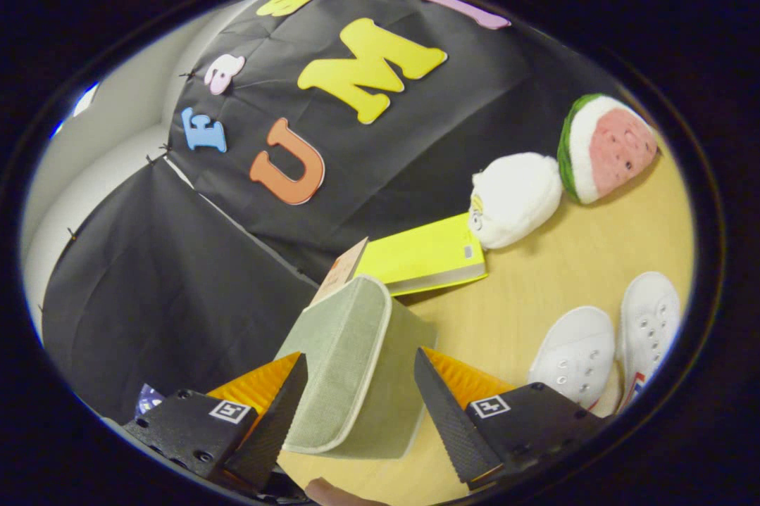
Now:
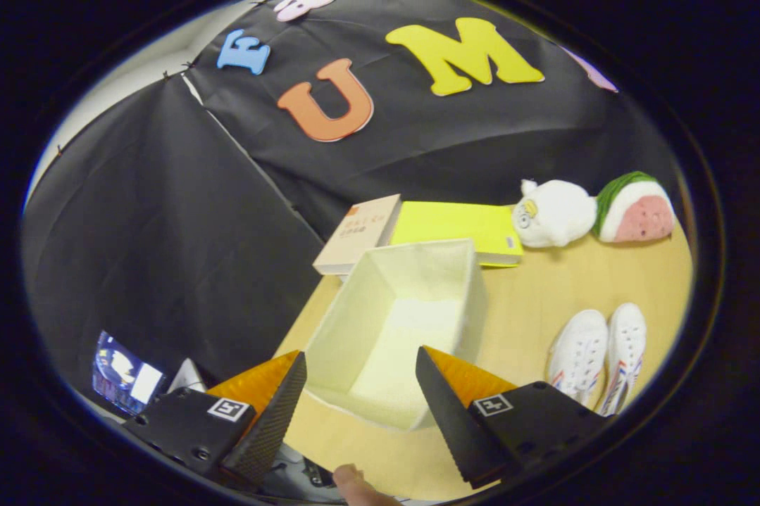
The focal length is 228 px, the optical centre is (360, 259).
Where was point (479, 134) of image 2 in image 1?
[419, 149]
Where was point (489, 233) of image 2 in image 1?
[449, 249]
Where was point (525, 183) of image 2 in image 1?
[475, 176]
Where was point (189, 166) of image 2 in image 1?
[197, 246]
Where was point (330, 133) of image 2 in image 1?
[300, 194]
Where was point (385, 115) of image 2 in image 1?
[335, 163]
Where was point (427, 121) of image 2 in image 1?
[368, 156]
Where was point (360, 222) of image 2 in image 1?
[337, 273]
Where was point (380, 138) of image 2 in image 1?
[339, 187]
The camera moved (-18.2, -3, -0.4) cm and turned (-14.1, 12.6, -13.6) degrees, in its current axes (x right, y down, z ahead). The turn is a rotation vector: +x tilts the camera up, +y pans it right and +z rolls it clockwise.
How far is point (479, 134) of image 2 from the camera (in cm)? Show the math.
Same point in image 1: (419, 149)
Lens distortion: too large to triangulate
Estimated depth: about 45.7 cm
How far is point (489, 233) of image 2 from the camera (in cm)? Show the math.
Same point in image 1: (449, 249)
Lens distortion: too large to triangulate
Estimated depth: about 42.3 cm
